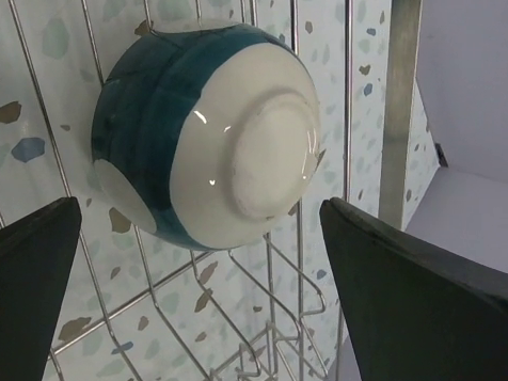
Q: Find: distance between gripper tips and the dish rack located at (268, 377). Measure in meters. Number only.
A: 0.34
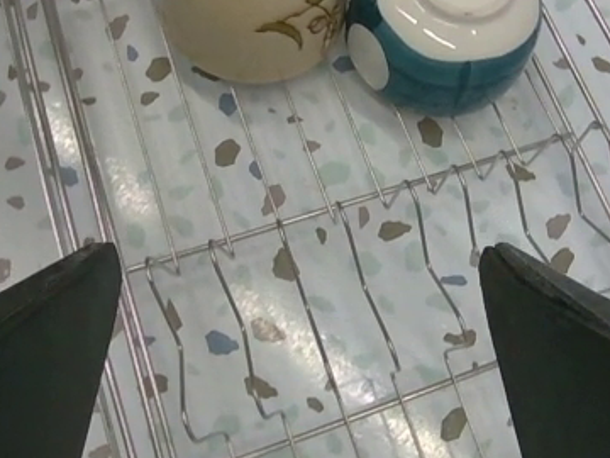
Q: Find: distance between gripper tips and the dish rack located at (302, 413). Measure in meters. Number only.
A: 0.24
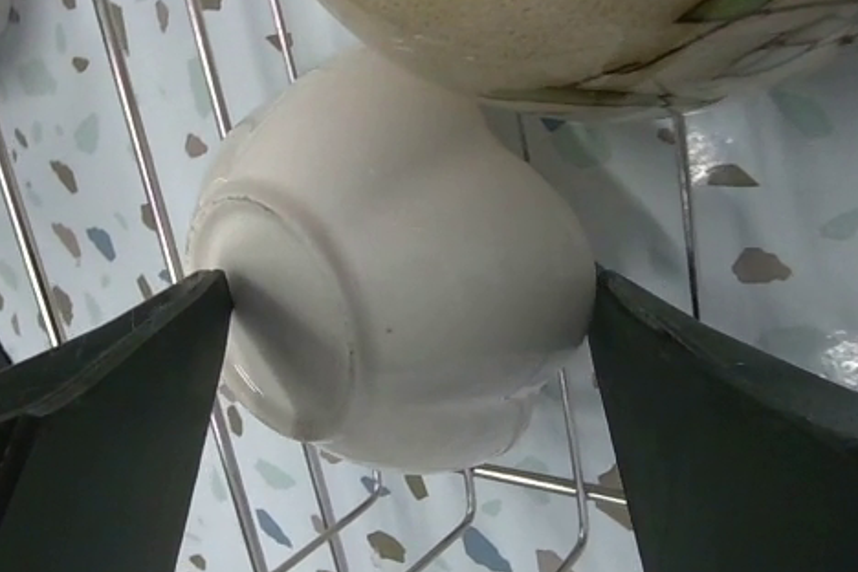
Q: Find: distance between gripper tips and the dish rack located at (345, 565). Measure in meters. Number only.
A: 0.17
